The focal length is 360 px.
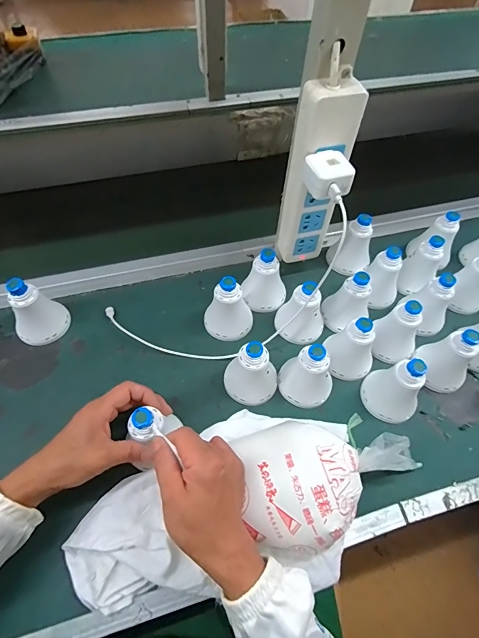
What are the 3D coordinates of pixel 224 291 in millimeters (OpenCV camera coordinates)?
(-17, -33, 434)

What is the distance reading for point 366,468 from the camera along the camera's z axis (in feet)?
1.155

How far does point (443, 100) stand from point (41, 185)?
862mm

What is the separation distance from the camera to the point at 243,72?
104.8cm

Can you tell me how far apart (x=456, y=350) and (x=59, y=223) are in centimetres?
64.6

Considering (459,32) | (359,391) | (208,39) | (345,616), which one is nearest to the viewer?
(359,391)

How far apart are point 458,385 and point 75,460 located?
43.6 centimetres

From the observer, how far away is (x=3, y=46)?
0.835 metres

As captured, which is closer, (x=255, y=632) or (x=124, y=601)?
(x=255, y=632)

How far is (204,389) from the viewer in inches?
17.45

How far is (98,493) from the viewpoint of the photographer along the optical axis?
14.60 inches

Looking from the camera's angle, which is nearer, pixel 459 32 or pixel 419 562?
pixel 419 562

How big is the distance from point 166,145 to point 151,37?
0.564 meters

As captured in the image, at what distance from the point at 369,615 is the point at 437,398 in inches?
32.79

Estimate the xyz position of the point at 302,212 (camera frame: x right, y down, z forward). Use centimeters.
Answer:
(7.7, -12.9, 43.8)

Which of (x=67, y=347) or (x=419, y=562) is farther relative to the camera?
(x=419, y=562)

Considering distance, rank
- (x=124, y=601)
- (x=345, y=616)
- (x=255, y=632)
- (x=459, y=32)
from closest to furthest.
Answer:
1. (x=255, y=632)
2. (x=124, y=601)
3. (x=345, y=616)
4. (x=459, y=32)

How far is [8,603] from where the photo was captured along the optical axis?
32.6 cm

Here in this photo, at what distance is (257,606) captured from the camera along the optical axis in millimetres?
266

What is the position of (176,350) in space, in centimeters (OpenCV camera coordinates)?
(-8.3, 4.2, 47.3)

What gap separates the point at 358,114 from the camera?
0.357 m

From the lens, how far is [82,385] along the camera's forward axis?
1.451ft

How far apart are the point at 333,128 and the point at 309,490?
345 mm
